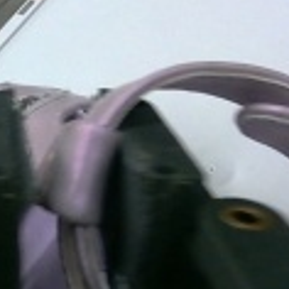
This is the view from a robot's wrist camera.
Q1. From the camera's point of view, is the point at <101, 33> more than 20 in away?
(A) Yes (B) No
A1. B

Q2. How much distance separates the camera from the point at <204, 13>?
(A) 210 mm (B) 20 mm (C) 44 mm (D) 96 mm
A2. A

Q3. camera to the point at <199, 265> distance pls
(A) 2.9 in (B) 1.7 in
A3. A

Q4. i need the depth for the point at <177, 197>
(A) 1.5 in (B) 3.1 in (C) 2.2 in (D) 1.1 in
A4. B

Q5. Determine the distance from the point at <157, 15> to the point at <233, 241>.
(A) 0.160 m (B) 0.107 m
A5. A

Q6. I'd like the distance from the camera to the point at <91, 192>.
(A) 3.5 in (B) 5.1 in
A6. A

